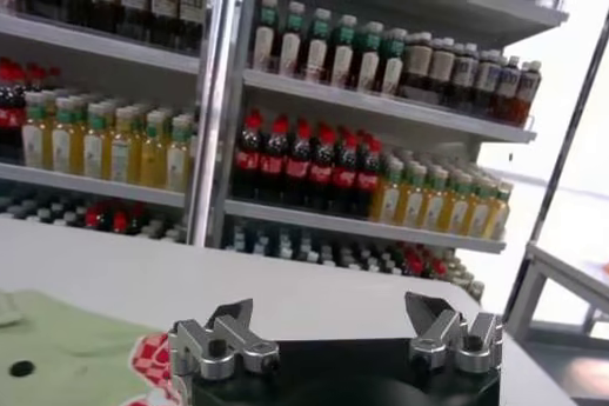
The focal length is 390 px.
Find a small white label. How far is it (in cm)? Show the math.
Location: (61, 137)
Edges: (61, 131), (61, 171)
Span in the image = 171 - 131 = 40 px
True span ~ 10.6 cm
Distance = focal length * true span / span in the image = 390 * 10.6 / 40 = 103.3 cm
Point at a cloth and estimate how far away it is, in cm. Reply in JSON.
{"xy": [48, 363], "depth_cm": 30.4}
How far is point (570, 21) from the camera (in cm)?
155.2
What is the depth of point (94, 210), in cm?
112.7
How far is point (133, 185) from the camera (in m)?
1.066
